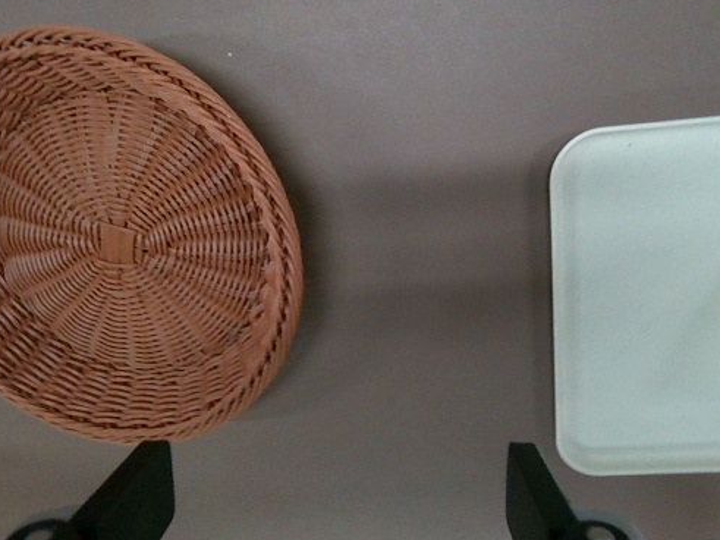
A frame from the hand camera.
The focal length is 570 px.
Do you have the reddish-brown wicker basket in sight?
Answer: yes
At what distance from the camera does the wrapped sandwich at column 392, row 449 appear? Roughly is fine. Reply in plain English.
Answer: I don't see any wrapped sandwich in this image.
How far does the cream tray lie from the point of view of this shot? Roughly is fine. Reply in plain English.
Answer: About 16 inches from the camera.
